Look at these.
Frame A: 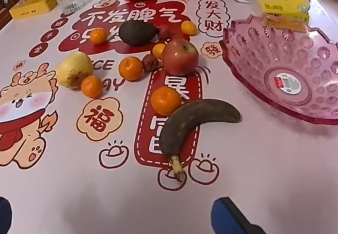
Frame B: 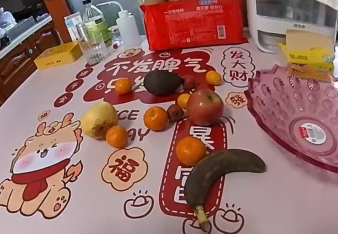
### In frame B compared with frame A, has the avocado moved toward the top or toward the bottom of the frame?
toward the bottom

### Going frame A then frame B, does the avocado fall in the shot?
yes

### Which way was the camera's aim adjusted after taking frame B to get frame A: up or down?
down

